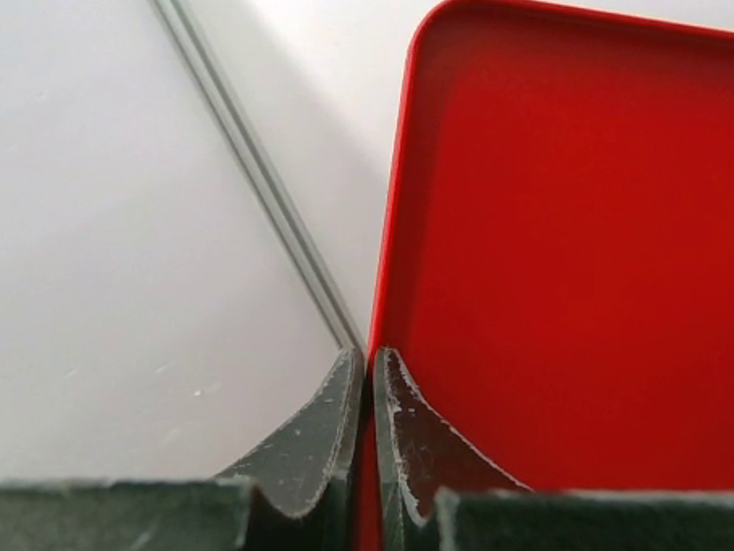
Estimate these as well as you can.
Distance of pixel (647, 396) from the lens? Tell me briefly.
Looks like 15.0 centimeters.

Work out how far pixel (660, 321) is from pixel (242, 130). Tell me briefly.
About 72.1 centimeters, straight-line.

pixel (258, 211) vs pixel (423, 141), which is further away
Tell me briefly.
Pixel (258, 211) is more distant.

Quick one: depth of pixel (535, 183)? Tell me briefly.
Estimated at 15.0 centimeters.

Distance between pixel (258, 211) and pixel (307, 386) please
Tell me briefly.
Around 25.1 centimeters, point to point.

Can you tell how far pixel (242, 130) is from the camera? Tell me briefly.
About 80.5 centimeters.

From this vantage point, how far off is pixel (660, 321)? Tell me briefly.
It's 14.9 centimeters away.

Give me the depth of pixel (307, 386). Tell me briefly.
Estimated at 88.8 centimeters.

